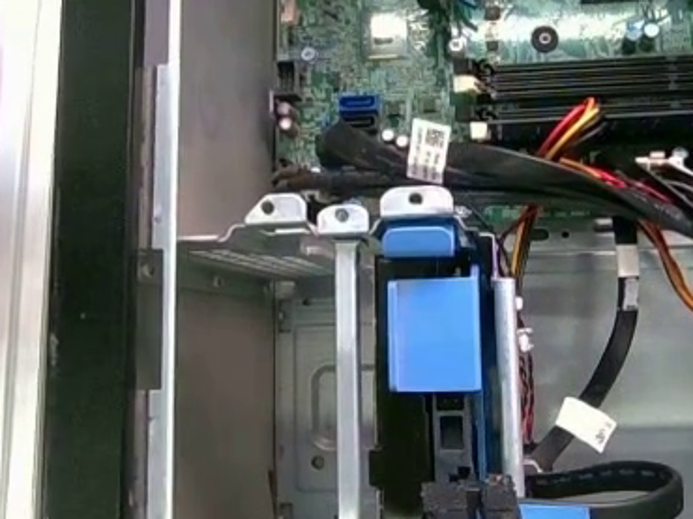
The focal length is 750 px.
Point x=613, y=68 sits 0.299 meters from the camera.
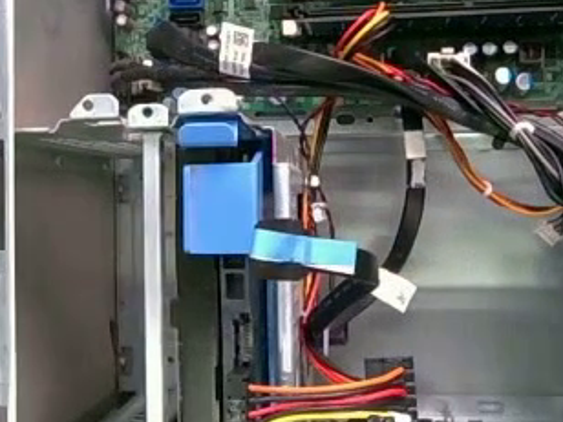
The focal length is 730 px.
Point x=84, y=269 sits 0.324 meters from the camera.
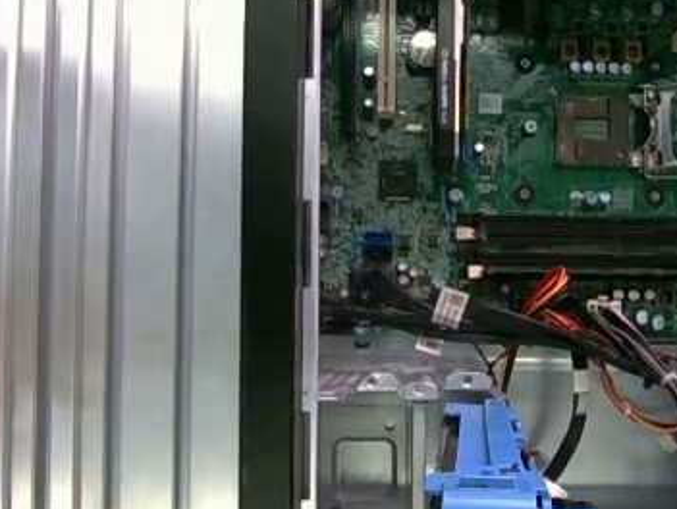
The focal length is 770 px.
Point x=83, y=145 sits 0.466 meters from the camera.
